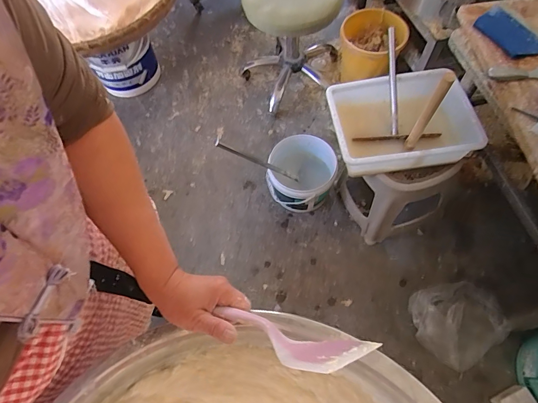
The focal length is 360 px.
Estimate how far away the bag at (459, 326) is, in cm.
103.3
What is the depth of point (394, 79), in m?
0.951
